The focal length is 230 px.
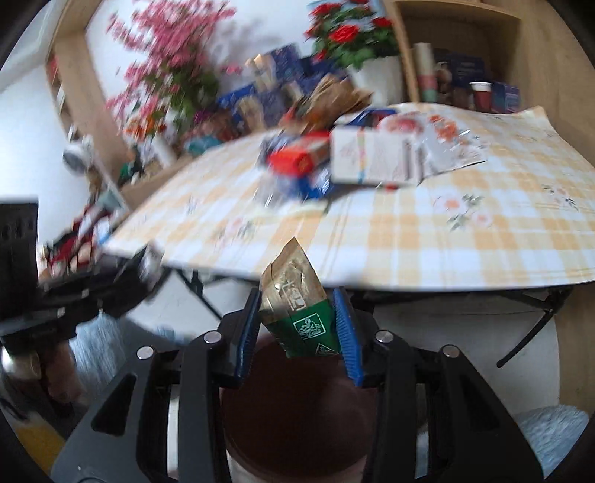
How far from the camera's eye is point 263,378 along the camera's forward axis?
35.3 cm

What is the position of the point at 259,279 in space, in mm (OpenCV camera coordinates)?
(-37, 40, 218)

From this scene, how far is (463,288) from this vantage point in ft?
0.45

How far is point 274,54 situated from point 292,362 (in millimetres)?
985

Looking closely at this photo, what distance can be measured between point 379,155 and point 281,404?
1.591 ft

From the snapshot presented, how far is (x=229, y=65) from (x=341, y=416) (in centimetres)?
134.8

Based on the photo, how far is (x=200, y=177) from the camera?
547mm

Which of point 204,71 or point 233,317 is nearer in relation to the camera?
point 233,317

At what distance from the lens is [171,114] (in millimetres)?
1029

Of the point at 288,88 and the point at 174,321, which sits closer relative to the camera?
the point at 288,88

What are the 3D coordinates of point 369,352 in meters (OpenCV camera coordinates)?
(0.026, 0.041, 0.072)

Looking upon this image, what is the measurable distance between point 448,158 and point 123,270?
385mm

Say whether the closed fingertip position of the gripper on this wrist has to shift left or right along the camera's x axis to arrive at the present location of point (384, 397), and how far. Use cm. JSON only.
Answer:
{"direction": "right", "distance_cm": 2.3}

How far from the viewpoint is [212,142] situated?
83.3cm

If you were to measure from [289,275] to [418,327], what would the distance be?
24.34 inches

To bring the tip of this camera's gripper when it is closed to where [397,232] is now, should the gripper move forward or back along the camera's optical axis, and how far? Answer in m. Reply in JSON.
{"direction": "forward", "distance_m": 0.075}

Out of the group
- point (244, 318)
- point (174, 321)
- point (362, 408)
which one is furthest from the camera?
point (174, 321)

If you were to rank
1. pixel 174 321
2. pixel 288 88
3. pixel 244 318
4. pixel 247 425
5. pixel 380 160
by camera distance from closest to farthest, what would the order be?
1. pixel 244 318
2. pixel 380 160
3. pixel 247 425
4. pixel 288 88
5. pixel 174 321

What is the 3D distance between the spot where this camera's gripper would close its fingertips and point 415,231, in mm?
137

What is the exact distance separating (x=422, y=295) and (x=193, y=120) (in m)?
1.28

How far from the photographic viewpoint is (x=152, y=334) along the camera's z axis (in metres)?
0.33

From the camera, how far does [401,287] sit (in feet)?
0.53

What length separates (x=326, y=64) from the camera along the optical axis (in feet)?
2.29

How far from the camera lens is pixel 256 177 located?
408 mm

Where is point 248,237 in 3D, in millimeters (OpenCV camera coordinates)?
(-58, -1, 270)

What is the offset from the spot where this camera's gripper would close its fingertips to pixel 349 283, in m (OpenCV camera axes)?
(0.041, 0.000, 0.051)

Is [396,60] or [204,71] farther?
[204,71]
